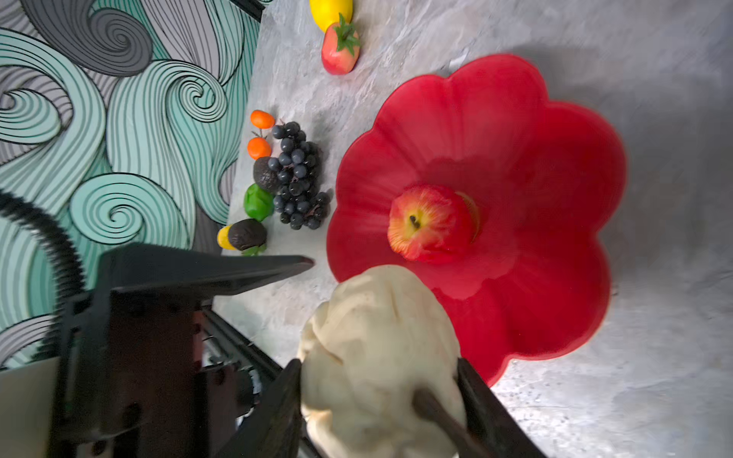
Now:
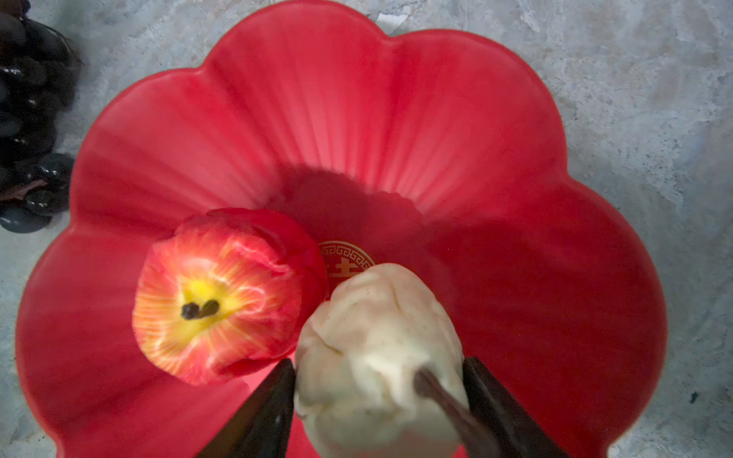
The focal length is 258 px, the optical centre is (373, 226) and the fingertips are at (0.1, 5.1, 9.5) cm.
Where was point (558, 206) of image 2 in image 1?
[554, 120]
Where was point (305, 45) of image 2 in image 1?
[411, 100]
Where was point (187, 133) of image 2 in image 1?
[373, 162]
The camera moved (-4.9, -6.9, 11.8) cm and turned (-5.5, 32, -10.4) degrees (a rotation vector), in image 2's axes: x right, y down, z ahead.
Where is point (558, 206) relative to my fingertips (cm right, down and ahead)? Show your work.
Same point in image 1: (554, 120)
Lens distortion: small
Without the rotation = (554, 120) rotated by (5.5, -32, 10.4) degrees = (405, 131)
Disparity in x = 405 - 558 = -153 px
Pixels from centre = 405 - 373 = 32 px
Depth = (focal length * move right - pixels from centre * move ahead) / disparity = (258 * (-4.9) - 32 * 11.8) / (-153) = (-1264.2 - 377.6) / (-153) = -1641.8 / (-153) = 10.7 cm
Right of the camera = (x - centre x) * depth / focal length = (558 - 373) * 10.7 / 258 = 7.7 cm
Down from the camera = (y - centre y) * depth / focal length = (206 - 226) * 10.7 / 258 = -0.8 cm
Offset = (right, down, depth) - fingertips = (7.7, -0.8, 10.7) - (0.1, 5.1, 9.5) = (7.6, -5.9, 1.2) cm
Between the fingers? no
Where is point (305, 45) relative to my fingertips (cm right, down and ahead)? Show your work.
Same point in image 1: (411, 100)
Lens distortion: small, but non-square pixels can throw off triangulation
Depth by eye: about 12.6 cm
Right of the camera: about -3.3 cm
Down from the camera: about -8.3 cm
Offset = (right, down, depth) - fingertips = (-3.3, -8.3, 12.6) - (0.1, 5.1, 9.5) = (-3.4, -13.4, 3.1) cm
Between the fingers? no
